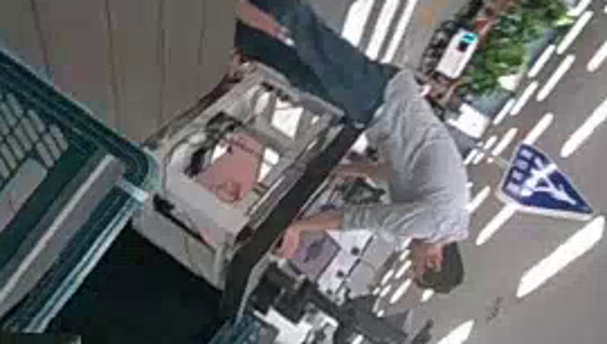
Depth reading at pixel (248,277) in feet? A rough figure will do. 7 feet
Estimate how far from the lens pixel (367,79) is. Measure in feet. A rough figure will do. 6 feet
More than 20 feet between the camera and pixel (149,329)? no
How far does the camera sit from pixel (241,219) in feet? A rough figure will do. 7 feet
Pixel (385,216) is how far from the camera in feet? A rough figure will do. 6 feet
